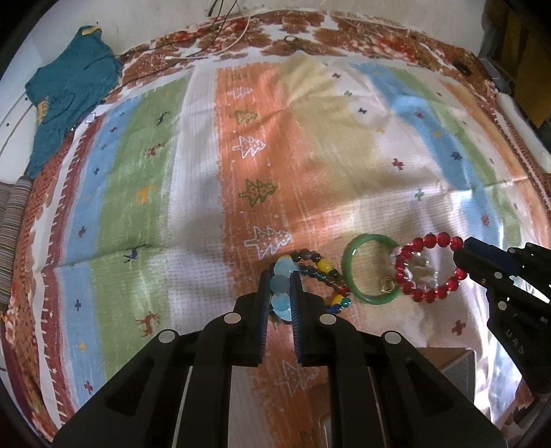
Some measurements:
Let me know whether the surface at [305, 233] is farther from the camera than 8.6 cm. Reply YES or NO.
YES
hey which is further back, the surface at [170, 93] or the surface at [321, 158]
The surface at [170, 93], by depth.
Which is at less depth: the surface at [140, 171] or the surface at [146, 268]?
Should be the surface at [146, 268].
In three-dimensional space, how far apart are the surface at [321, 158] and the surface at [170, 93]?
It comes to 33.5 cm.
